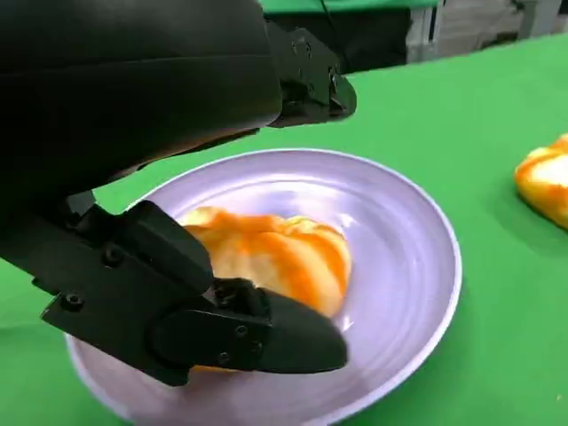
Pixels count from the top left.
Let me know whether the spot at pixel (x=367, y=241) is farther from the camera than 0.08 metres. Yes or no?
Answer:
yes
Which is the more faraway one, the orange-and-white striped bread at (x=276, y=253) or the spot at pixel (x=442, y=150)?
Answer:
the spot at pixel (x=442, y=150)
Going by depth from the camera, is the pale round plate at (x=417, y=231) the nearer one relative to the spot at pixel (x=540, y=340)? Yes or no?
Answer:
no
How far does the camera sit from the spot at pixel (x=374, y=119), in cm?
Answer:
36.5 centimetres
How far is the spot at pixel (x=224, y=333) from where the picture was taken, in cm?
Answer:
9.4 centimetres
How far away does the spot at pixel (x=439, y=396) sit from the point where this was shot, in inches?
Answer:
5.4 inches
